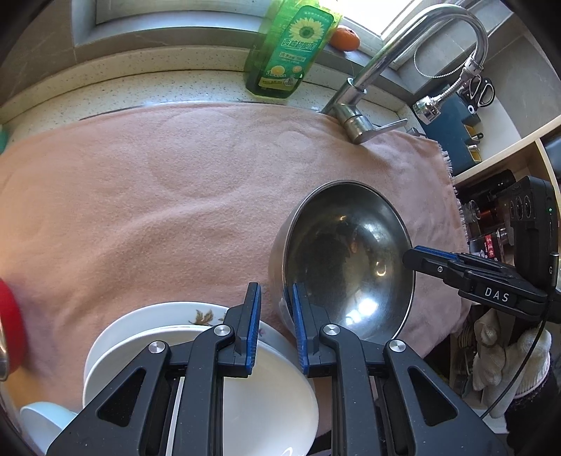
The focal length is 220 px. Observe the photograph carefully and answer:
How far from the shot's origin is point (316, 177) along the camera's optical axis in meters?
0.25

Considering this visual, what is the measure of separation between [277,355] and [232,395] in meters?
0.07

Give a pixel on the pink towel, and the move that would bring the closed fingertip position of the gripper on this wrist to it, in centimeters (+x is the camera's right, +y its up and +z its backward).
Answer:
[158,196], offset (-10.8, 6.8, -4.4)

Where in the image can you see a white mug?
(42, 417)

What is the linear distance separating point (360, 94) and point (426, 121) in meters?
0.18

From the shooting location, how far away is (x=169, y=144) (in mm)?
192

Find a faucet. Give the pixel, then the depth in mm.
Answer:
(358, 119), 267 mm

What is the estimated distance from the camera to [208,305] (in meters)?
0.14

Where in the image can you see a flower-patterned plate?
[196,316]

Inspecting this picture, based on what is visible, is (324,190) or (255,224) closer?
(324,190)

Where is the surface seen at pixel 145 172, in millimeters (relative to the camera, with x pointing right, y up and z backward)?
(-127, 58, -175)

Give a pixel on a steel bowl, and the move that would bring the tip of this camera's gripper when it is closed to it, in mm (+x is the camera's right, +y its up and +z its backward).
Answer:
[347, 260], offset (63, 11, -53)

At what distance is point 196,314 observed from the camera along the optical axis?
0.458 feet

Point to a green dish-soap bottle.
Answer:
[291, 49]

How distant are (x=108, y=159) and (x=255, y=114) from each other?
0.601ft

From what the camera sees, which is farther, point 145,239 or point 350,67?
point 350,67

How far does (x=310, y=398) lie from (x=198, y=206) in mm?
188

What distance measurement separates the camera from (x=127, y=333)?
0.12 m

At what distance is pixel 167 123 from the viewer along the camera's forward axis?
0.20 meters

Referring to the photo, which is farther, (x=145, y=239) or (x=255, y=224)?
(x=255, y=224)

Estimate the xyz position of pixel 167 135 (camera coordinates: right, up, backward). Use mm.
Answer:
(-118, 106, -194)

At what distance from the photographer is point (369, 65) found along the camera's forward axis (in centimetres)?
20.7

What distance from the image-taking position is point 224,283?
17.8 cm
